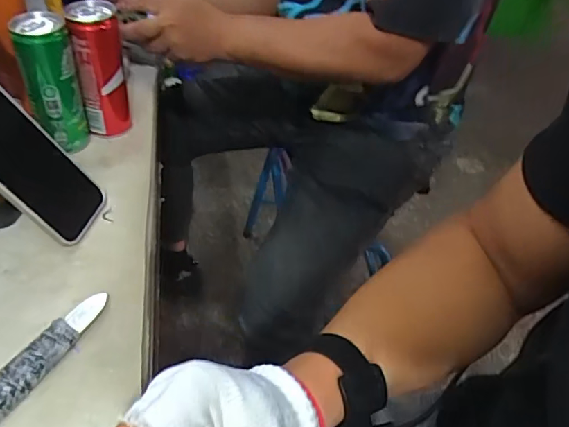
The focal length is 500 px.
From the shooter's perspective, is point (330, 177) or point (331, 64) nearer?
point (331, 64)

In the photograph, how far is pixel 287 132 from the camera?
0.935 metres

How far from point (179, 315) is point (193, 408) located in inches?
40.91

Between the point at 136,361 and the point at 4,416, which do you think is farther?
the point at 136,361

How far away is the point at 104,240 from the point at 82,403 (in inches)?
6.63

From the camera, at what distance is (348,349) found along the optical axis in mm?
337

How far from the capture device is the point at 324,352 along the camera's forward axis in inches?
13.28

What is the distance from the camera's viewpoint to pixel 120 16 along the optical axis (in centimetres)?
67.7

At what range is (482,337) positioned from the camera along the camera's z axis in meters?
0.376

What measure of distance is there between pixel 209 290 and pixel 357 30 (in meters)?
0.832

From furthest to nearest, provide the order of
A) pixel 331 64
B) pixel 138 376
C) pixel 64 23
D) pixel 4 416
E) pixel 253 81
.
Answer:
1. pixel 253 81
2. pixel 331 64
3. pixel 64 23
4. pixel 138 376
5. pixel 4 416

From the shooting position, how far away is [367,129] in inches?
31.65

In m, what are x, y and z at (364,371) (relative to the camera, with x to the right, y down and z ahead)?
(0.051, 0.102, 0.326)

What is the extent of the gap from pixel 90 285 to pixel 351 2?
20.95 inches

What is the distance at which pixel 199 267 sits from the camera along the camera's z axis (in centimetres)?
128.0

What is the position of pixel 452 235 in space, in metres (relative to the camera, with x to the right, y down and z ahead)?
(0.129, 0.017, 0.400)

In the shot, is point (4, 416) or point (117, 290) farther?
point (117, 290)

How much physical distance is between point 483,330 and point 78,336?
1.030ft

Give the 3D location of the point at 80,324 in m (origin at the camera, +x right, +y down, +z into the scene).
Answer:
(-0.170, 0.093, 0.404)

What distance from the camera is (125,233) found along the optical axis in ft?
1.647

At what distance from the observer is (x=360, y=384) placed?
0.322 metres

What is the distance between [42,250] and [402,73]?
0.490m

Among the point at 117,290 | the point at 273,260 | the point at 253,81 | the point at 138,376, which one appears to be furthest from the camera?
the point at 253,81
